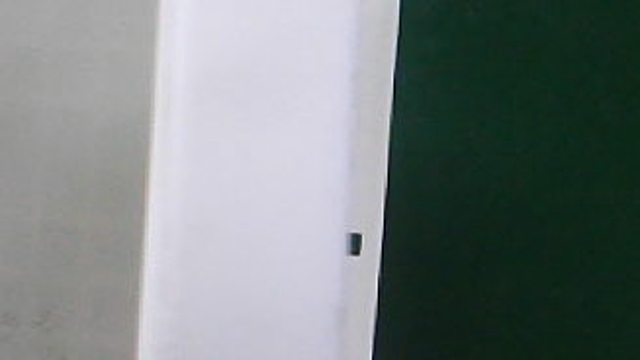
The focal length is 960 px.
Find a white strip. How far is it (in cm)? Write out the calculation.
Pixel: (243, 292)
Edges: (147, 228), (344, 240)
Apparent size = √((344 − 147)² + (240 − 228)²) = 197 px
Physical size ≈ 1.8 cm
Depth = focal length × physical size ÷ apparent size = 960 × 1.8 ÷ 197 = 8.8 cm
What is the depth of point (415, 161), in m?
0.395
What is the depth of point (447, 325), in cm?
38.0
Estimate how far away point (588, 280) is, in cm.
37.6
